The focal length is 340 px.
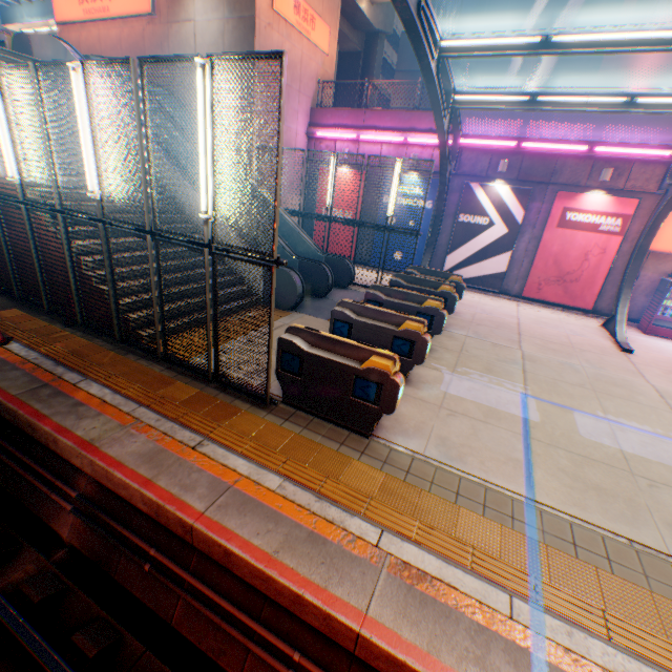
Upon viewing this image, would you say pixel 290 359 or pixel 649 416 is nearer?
pixel 290 359

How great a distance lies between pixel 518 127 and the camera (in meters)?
13.3

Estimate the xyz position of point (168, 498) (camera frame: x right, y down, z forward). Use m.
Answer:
(-1.97, 1.91, 3.96)

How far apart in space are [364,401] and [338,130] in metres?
15.4

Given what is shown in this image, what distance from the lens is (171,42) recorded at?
14.1 meters

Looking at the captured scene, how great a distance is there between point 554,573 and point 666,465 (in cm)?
367

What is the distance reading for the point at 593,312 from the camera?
46.0ft

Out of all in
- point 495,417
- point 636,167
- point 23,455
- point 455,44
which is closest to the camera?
point 23,455

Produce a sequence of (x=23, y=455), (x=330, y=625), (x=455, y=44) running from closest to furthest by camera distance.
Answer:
(x=330, y=625) < (x=23, y=455) < (x=455, y=44)

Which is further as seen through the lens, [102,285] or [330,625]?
[102,285]

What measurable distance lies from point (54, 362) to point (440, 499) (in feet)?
23.1

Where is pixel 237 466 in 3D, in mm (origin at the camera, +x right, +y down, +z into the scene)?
(-1315, 1751, 4500)

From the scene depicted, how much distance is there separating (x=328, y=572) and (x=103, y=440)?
352cm

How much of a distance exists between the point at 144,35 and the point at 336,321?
16873 mm

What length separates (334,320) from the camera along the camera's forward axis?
23.9 ft

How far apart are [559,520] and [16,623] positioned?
621 cm

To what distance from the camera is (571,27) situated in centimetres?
2627

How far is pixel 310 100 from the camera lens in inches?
647

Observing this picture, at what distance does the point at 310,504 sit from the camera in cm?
410

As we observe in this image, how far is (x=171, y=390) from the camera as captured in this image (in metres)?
5.89

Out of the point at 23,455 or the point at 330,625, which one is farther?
the point at 23,455

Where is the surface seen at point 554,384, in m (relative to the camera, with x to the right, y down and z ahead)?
(5.11, 1.14, 7.85)

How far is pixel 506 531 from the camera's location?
407 centimetres
